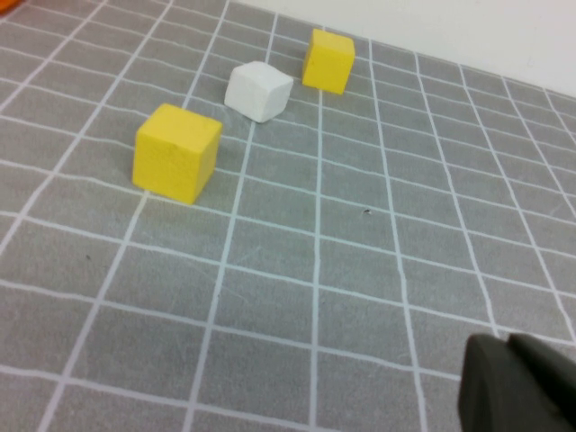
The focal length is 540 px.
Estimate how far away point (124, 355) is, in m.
0.22
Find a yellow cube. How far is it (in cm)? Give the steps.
Position in the image: (176, 139)
Endpoints: (160, 194), (188, 111)
Size in pixels = sqrt((188 - 160)**2 + (194 - 111)**2) = 88 px
Real size ~ 4.8 cm
Distance from the camera = focal length * real size / size in pixels = 540 * 4.8 / 88 = 29.5 cm
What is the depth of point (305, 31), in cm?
53.4
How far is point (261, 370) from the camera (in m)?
0.23
